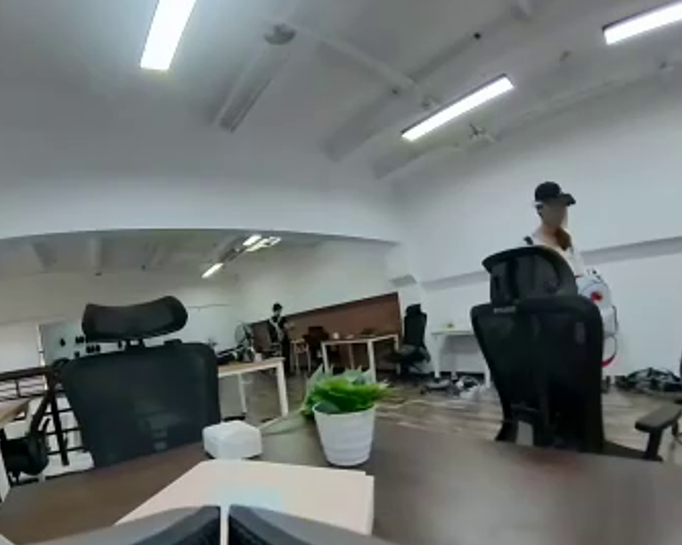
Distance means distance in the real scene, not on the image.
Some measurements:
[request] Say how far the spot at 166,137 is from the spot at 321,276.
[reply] Roughly 3.72 m in a straight line.
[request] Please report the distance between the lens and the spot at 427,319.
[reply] I'd say 4.79 m.
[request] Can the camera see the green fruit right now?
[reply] no
